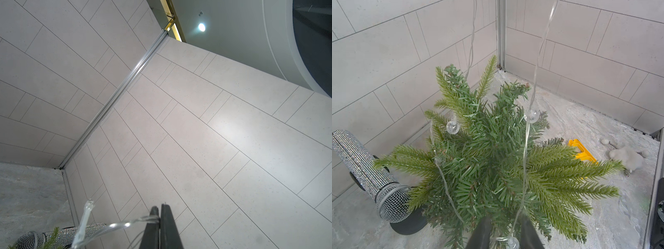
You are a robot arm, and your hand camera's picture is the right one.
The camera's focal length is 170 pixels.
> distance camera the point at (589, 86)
694 mm
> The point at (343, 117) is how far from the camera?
460 mm
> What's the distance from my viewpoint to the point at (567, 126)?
631 mm
